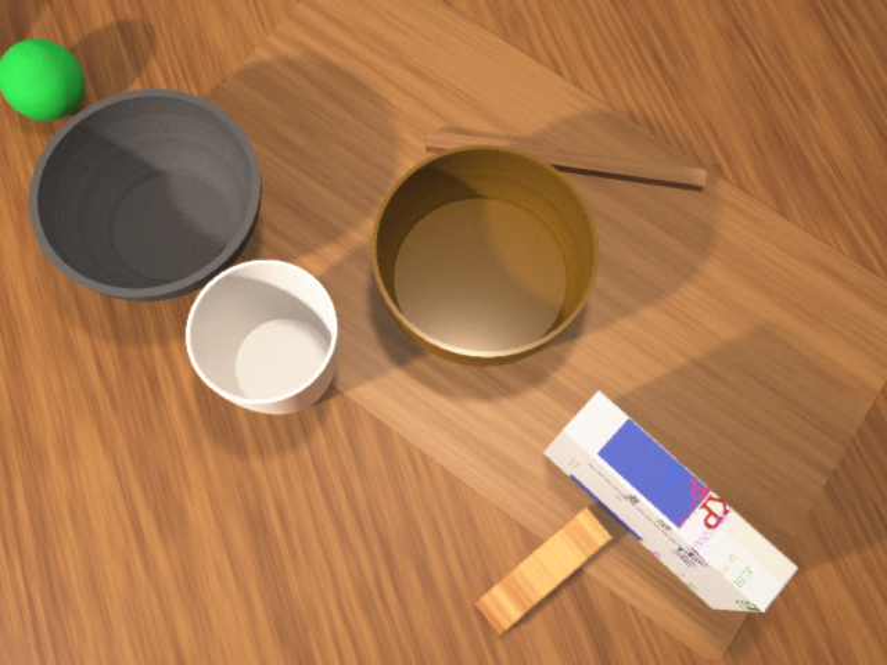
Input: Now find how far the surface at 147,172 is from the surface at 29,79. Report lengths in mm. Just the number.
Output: 69
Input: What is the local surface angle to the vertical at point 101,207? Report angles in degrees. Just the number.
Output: 37
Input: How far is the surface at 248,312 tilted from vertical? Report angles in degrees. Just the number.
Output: 10
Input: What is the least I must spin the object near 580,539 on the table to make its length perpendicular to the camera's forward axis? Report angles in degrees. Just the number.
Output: 39
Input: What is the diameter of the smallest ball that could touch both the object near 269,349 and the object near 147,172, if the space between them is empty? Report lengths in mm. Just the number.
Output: 8
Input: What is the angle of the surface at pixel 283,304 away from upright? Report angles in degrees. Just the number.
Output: 10
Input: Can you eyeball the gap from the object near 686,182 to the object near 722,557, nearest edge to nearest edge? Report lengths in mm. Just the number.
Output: 129
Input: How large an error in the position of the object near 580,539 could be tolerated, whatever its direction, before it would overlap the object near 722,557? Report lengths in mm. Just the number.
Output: 7
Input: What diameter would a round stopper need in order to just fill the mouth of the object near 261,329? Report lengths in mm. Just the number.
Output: 59
